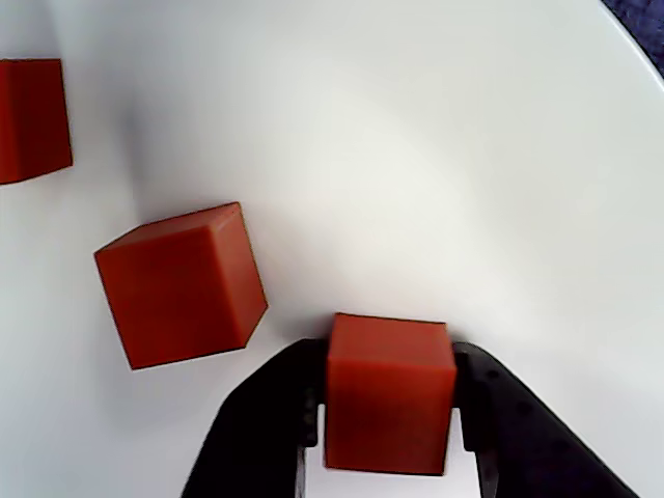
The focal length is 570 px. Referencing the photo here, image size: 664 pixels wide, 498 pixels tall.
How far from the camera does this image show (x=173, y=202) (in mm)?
100

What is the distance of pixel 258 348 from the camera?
105 mm
